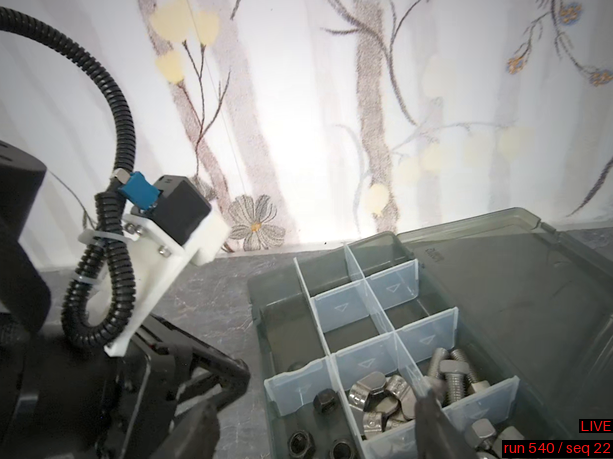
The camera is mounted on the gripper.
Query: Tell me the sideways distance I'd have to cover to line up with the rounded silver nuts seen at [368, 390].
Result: Around 6 cm to the right.
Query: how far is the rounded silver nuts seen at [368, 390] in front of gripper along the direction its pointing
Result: 15 cm from the fingertips.
